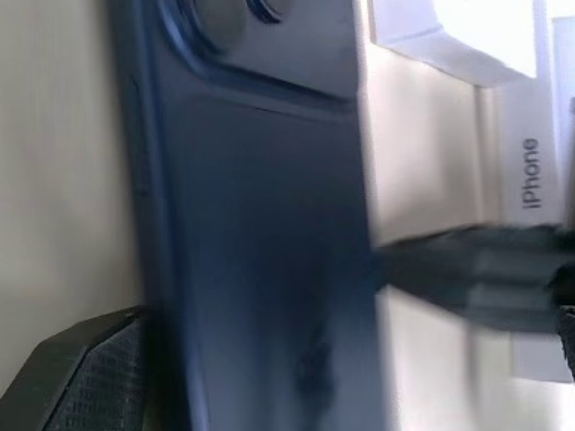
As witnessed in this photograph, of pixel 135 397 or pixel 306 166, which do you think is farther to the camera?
pixel 306 166

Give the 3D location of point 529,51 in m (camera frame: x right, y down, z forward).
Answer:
(0.105, -0.071, 0.262)

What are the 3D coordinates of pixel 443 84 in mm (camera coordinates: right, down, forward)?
(59, -49, 228)

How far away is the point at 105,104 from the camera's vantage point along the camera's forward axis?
0.10 m

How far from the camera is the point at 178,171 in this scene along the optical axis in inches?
3.74

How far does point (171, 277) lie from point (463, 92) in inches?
7.34

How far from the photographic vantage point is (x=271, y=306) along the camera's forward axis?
110 millimetres

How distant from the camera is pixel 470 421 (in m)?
0.22

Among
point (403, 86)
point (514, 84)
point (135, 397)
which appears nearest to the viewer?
point (135, 397)

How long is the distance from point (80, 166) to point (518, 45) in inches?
8.17

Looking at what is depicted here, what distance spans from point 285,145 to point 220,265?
3.0 centimetres

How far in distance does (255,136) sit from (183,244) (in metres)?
0.03

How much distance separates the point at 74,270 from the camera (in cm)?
9.6

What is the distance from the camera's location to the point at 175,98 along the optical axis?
3.79 inches

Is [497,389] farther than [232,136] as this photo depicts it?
Yes

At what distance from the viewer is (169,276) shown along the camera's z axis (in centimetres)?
9.3

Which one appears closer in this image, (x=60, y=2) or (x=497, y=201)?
(x=60, y=2)

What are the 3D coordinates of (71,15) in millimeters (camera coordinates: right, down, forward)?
(-35, -32, 101)

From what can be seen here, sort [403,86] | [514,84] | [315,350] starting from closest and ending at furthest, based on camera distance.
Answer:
[315,350]
[403,86]
[514,84]

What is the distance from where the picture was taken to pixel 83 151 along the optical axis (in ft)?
0.33

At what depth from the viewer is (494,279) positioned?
146 mm

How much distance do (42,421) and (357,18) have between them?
11.7 cm

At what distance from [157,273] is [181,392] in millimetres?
19
